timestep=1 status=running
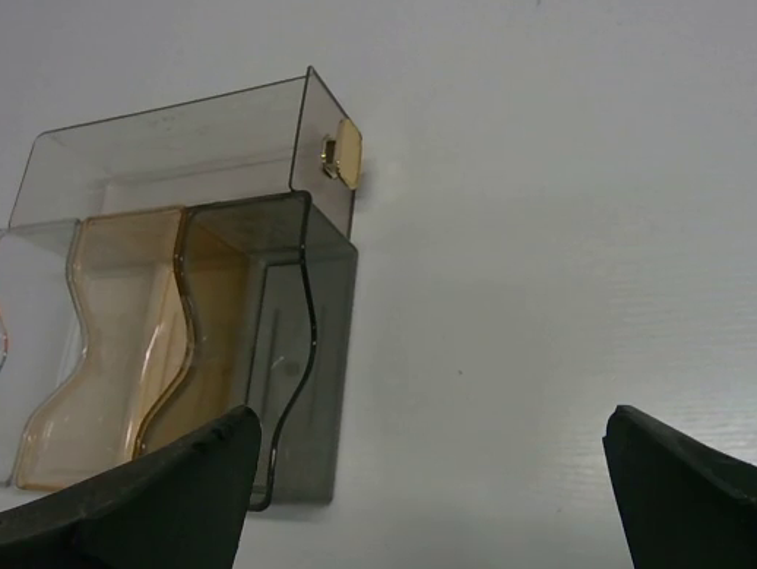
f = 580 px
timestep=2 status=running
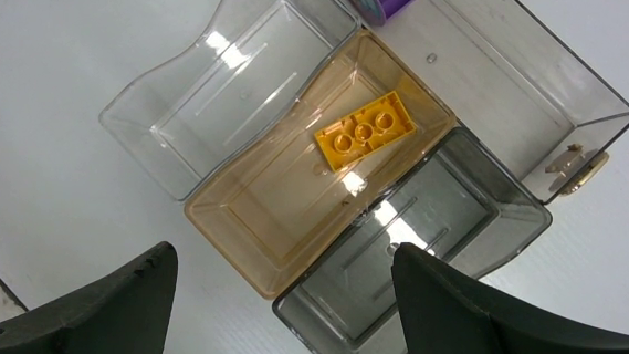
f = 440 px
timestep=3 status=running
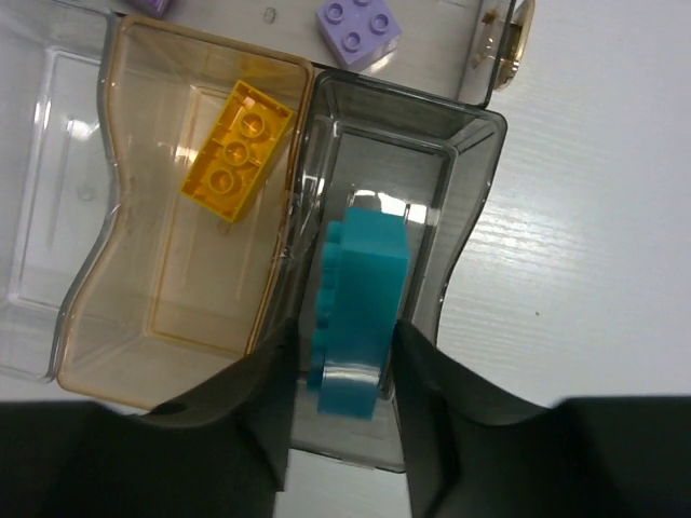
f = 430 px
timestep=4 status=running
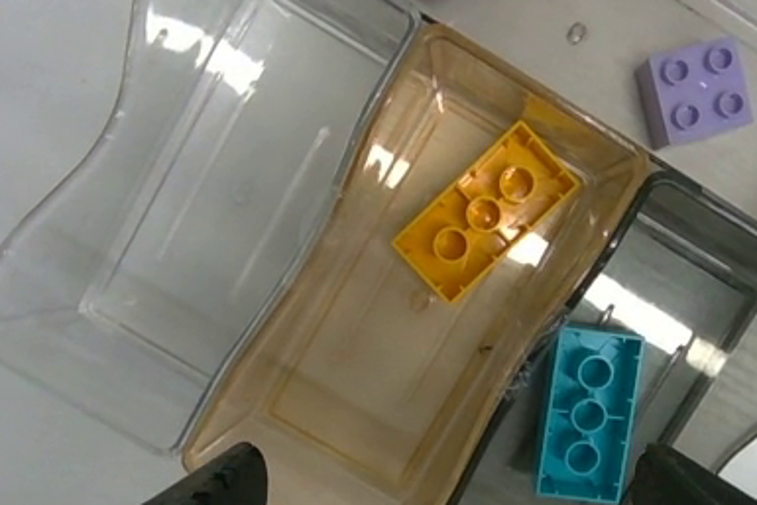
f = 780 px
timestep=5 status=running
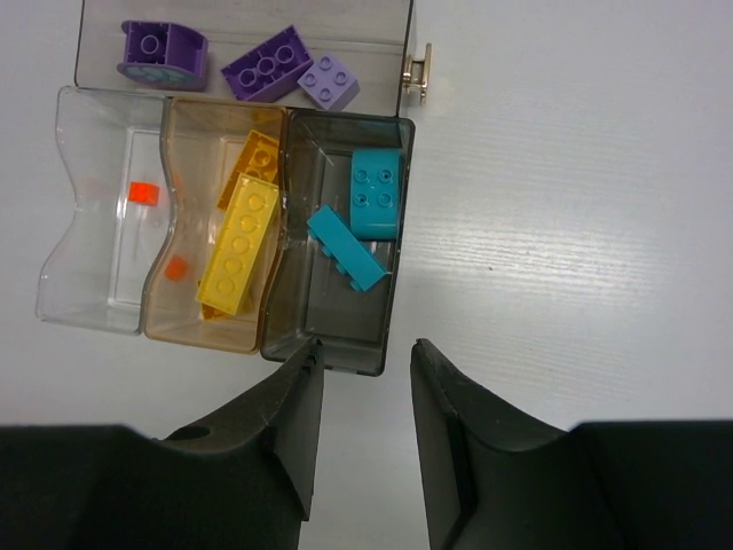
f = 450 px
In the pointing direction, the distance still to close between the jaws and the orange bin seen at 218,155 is 22.5 cm.
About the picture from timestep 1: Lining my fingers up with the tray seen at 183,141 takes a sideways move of 17.3 cm left.
